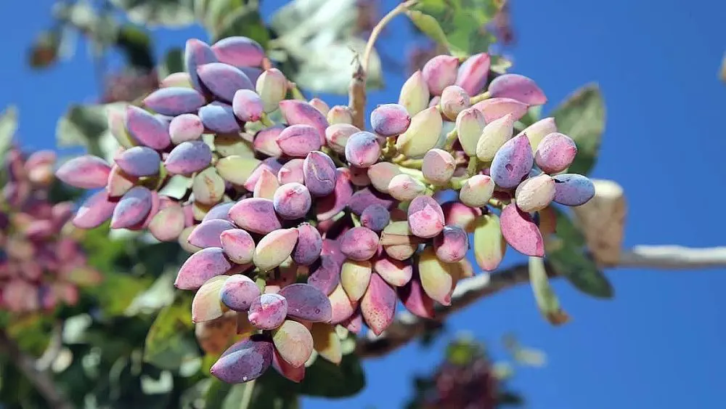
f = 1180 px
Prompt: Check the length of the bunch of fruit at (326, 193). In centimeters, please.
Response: ~15.5 cm

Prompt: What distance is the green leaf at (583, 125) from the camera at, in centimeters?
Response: ~51.1 cm

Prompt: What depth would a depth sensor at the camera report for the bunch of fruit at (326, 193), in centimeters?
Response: ~35.3 cm

